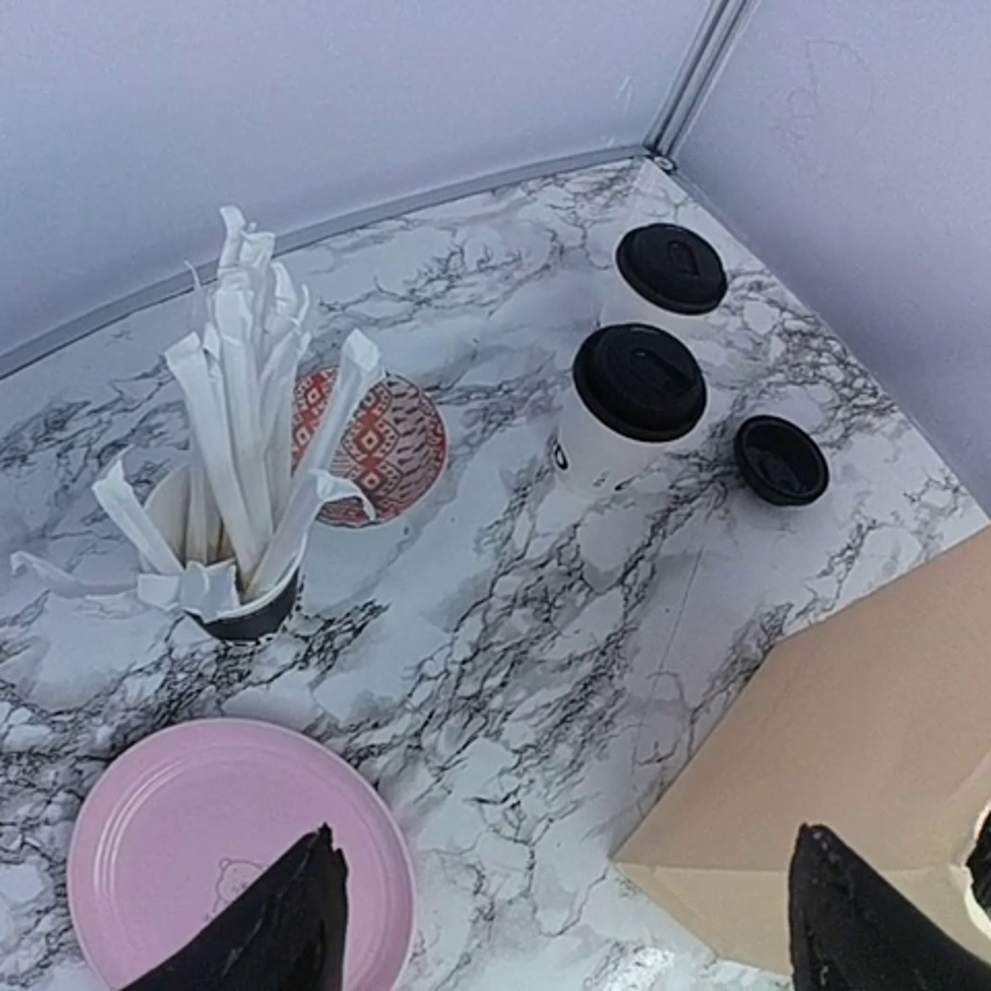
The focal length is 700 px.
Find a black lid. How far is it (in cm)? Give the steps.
Pixel: (667, 263)
Edge pixels: (620, 241), (724, 293)
Apparent size = sqrt((724 - 620)^2 + (293 - 241)^2) = 116 px
True size: about 8.6 cm
Distance = focal length * true size / apparent size = 700 * 8.6 / 116 = 51.9 cm
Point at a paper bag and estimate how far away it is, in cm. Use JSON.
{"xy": [874, 727], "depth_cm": 27.6}
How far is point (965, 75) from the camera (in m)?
0.52
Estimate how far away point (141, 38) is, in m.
0.33
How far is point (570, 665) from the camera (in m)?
0.45
